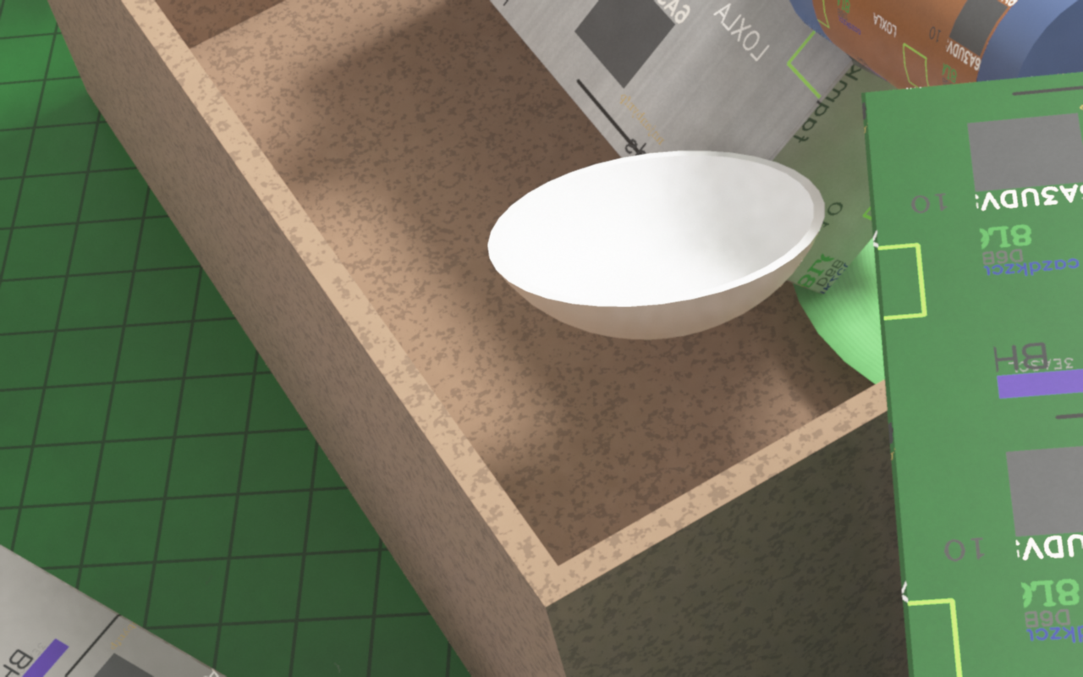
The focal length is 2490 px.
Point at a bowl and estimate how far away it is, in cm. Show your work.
Position in the image: (658, 241)
Opposite edges: (499, 271), (823, 219)
Span in pixels = sqrt((823 - 499)^2 + (271 - 219)^2) = 328 px
Real span: about 9.0 cm
Depth = focal length * real span / span in pixels = 2490 * 9.0 / 328 = 68.3 cm
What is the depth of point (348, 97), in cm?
89.0
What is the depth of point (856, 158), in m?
0.739
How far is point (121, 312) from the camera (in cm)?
84.7
